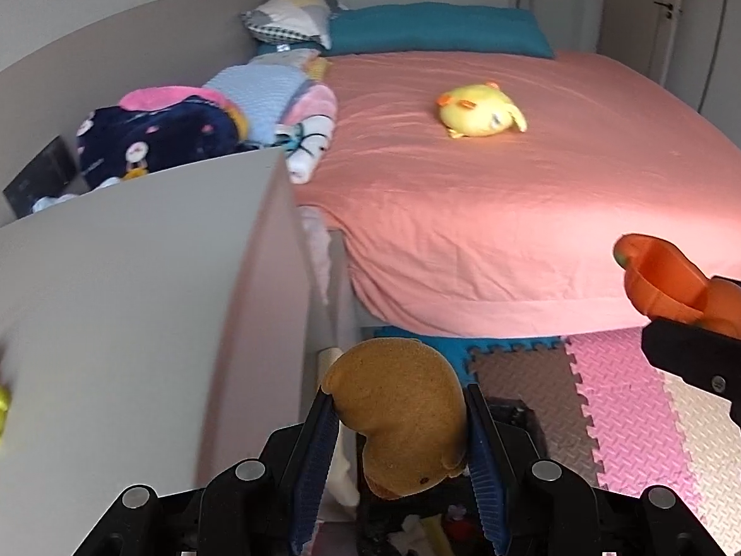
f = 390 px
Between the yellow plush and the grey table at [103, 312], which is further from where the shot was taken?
yellow plush
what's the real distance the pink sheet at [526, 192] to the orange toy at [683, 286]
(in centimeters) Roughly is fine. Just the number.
69
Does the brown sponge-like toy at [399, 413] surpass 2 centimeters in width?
yep
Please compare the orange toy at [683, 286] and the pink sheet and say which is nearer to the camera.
orange toy
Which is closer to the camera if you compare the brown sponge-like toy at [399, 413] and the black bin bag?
brown sponge-like toy
